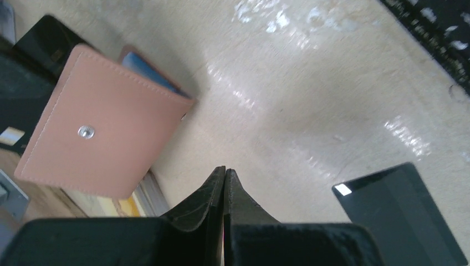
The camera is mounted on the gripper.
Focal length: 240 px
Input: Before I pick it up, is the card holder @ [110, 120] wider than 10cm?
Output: no
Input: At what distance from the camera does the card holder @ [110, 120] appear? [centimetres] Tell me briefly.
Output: I'd say 15.4cm.
